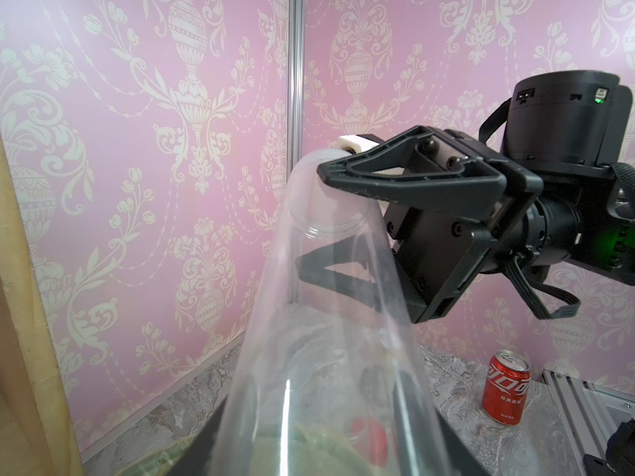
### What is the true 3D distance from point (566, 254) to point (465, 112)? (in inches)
It's about 21.5 inches.

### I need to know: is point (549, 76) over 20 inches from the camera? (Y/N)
N

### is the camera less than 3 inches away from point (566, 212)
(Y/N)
N

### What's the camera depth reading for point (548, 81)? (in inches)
It's 6.5 inches away.

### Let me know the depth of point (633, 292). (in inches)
20.8 inches, roughly.

